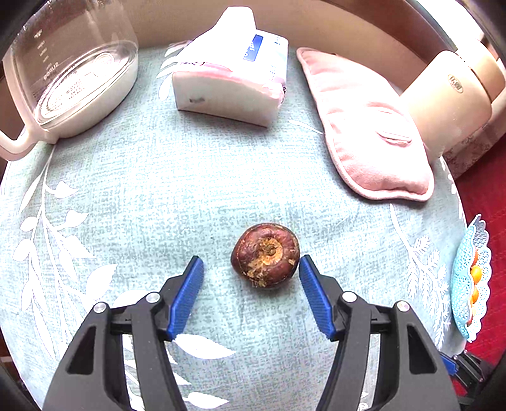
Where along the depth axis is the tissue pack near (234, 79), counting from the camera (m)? The tissue pack near (234, 79) sits about 0.123 m away.
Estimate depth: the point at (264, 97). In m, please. I'd say 0.134 m.
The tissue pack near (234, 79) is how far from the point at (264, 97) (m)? It's about 0.027 m.
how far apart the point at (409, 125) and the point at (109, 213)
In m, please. 0.315 m
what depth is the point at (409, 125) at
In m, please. Close to 0.160 m.
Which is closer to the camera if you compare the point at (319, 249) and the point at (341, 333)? Going with the point at (341, 333).
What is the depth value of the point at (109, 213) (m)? Estimated at 0.116 m.
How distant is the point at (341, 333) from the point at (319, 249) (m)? Roughly 0.084 m.
